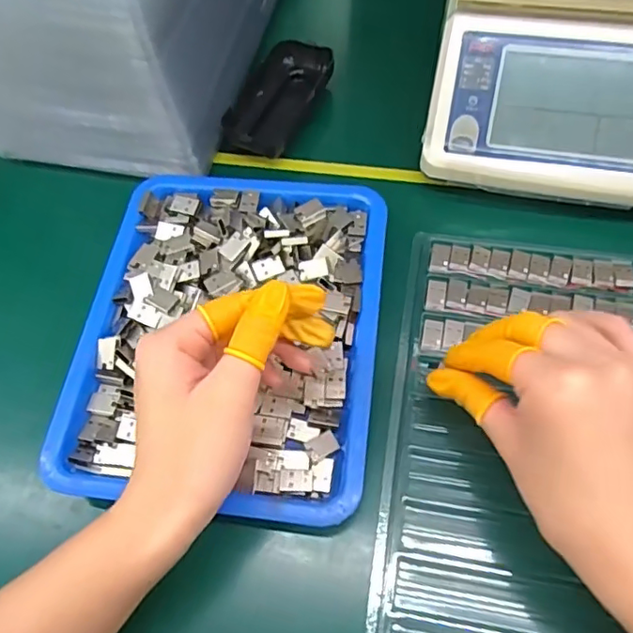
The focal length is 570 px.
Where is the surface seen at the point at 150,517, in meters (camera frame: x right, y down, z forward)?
(-0.068, 0.083, 0.233)

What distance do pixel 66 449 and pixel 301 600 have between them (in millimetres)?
149

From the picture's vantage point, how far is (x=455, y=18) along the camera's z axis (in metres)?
0.362

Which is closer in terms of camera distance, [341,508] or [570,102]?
[341,508]

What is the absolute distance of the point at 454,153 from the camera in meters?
0.374

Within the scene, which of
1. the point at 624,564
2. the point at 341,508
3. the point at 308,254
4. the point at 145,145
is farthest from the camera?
the point at 145,145

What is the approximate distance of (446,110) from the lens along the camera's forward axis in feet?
1.227

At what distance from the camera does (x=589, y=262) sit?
1.187 ft

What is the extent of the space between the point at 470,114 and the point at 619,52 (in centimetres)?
9.6

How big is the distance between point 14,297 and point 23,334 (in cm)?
3.1

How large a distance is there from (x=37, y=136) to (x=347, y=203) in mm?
223

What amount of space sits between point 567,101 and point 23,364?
40.3cm

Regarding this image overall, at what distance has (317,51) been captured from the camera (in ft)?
1.488

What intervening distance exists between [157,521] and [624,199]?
1.081 ft

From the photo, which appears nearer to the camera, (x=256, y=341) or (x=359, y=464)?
(x=256, y=341)

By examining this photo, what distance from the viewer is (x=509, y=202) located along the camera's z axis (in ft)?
1.328

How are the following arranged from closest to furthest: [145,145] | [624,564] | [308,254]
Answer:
[624,564] → [308,254] → [145,145]

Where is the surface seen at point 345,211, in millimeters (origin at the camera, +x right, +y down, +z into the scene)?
(19, -68, 372)

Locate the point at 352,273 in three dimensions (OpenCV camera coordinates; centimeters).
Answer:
(2.2, -2.6, 35.0)

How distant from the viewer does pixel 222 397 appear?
238 mm

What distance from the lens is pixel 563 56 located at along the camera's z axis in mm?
359

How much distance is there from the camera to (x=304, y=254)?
0.355 metres

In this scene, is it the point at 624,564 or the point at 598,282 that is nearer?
the point at 624,564
